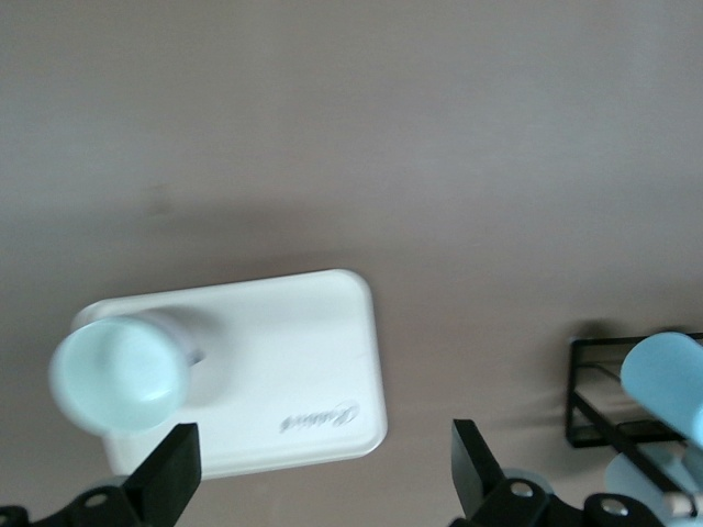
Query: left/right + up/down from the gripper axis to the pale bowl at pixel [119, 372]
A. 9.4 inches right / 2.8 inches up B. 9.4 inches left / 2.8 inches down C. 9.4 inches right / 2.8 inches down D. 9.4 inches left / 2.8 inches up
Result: B
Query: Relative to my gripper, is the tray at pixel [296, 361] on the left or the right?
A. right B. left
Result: B
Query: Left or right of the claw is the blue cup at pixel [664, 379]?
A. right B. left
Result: A
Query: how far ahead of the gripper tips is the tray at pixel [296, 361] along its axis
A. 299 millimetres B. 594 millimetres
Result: A
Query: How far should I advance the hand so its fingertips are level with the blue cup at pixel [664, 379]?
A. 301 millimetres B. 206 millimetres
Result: B
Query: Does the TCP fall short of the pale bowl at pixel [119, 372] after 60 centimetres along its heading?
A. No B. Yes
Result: A
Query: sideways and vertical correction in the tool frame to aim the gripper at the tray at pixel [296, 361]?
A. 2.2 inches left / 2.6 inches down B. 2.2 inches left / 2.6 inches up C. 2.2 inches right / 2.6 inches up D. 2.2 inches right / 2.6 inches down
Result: A
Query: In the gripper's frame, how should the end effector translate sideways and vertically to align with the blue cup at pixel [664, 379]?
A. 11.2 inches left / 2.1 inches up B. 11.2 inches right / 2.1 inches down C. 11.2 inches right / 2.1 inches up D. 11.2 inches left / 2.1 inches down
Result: B
